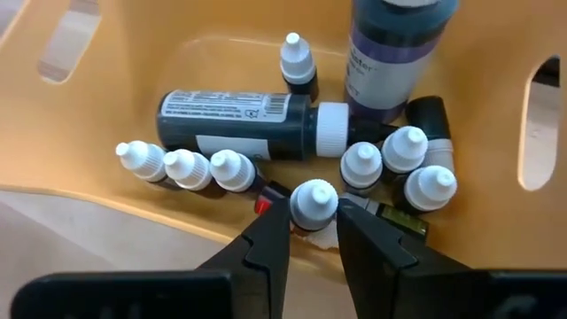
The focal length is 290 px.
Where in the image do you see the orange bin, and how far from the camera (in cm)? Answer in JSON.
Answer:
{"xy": [133, 97], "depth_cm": 17.3}

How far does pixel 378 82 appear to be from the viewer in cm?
12.0

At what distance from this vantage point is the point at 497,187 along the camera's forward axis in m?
0.11

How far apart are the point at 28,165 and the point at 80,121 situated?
3.4 cm

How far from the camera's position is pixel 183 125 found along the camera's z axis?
14.0 centimetres

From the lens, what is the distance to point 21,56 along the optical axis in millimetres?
119

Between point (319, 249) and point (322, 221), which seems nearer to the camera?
point (322, 221)

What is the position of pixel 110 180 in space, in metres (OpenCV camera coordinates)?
(-0.097, 0.011, 0.155)

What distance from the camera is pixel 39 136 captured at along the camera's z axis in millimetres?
124

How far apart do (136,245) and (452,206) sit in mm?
166

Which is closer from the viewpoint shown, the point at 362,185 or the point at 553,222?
the point at 553,222

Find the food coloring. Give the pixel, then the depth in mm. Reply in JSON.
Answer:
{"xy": [265, 115], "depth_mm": 133}

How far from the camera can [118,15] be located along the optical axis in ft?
0.50

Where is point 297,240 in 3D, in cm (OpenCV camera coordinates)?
(0.4, 3.6, 12.8)

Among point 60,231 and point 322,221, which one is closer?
point 322,221

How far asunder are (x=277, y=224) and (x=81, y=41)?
236mm

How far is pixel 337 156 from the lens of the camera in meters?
0.14

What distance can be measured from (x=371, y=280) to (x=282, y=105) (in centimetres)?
8.7

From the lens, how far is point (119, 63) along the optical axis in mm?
160
